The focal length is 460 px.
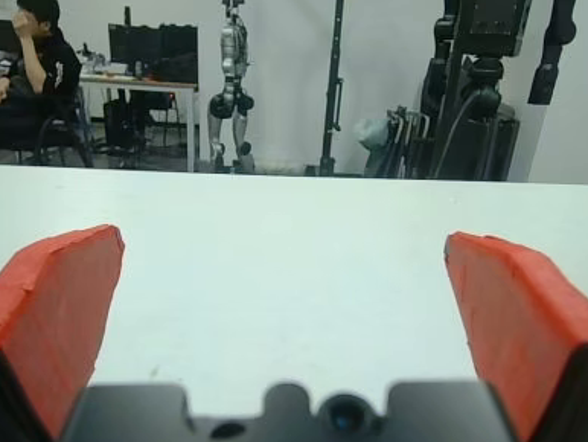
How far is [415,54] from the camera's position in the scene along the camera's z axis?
3103mm

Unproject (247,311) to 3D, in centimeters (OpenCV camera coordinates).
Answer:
(-3.1, 6.0, 30.0)

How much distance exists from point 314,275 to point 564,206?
0.474 meters

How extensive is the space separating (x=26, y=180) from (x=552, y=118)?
2.571 m

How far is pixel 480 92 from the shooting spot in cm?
186.0

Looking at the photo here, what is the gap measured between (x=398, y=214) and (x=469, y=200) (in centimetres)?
15.7

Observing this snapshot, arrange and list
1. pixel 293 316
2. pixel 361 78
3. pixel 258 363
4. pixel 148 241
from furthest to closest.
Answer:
pixel 361 78 → pixel 148 241 → pixel 293 316 → pixel 258 363

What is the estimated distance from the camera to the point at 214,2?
3149 mm

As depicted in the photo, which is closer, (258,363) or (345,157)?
(258,363)

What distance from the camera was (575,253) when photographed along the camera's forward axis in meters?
0.471

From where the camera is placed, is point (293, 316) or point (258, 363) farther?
point (293, 316)

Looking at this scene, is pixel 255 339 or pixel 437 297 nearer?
pixel 255 339

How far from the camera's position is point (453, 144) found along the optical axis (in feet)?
6.413

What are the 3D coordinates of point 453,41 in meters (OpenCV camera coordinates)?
(0.584, -0.649, 1.797)

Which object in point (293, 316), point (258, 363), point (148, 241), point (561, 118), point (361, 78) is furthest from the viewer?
point (361, 78)

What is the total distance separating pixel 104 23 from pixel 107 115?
691 millimetres

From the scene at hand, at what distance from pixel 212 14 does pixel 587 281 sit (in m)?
3.193

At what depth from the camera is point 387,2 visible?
9.993 ft

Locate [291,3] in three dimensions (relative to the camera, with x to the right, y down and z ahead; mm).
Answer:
(-16, -1350, 3090)

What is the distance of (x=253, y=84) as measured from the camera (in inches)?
127.93

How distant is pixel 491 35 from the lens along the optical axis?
5.657 ft

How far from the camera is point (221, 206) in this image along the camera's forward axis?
55.4 centimetres

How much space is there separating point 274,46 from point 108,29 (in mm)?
1571
